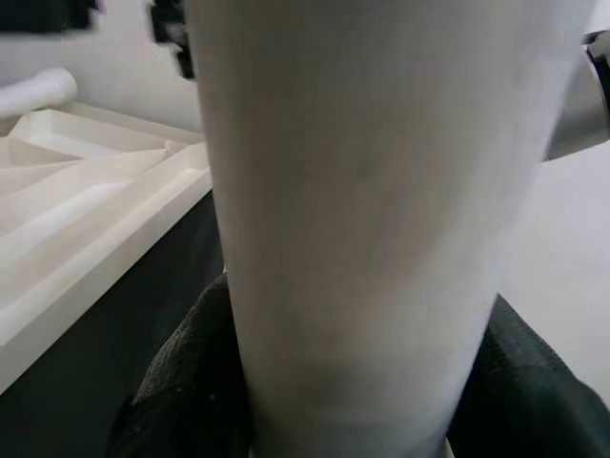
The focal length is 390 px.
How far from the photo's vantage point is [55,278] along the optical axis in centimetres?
28.1

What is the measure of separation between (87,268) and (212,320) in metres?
0.274

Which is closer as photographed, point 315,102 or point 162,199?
point 315,102

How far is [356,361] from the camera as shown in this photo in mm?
54

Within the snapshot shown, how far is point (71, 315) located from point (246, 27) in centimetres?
30.2

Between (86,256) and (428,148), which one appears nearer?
(428,148)

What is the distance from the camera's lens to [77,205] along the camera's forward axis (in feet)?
1.288

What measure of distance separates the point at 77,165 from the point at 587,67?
46.1cm

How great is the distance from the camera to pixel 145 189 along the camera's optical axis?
1.302ft

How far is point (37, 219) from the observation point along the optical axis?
0.368m

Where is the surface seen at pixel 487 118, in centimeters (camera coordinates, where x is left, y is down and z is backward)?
(-2.4, -1.4, -5.1)

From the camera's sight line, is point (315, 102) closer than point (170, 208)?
Yes

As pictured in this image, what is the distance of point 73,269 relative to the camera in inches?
11.48

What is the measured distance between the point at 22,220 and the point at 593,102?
45.5 centimetres

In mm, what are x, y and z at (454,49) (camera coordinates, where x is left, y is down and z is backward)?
(-18, -21, -46)

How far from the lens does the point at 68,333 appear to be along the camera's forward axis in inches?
10.97

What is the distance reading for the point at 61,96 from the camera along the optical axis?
22.11 inches

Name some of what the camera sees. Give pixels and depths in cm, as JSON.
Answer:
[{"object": "leg", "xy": [362, 219], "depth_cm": 5.6}]
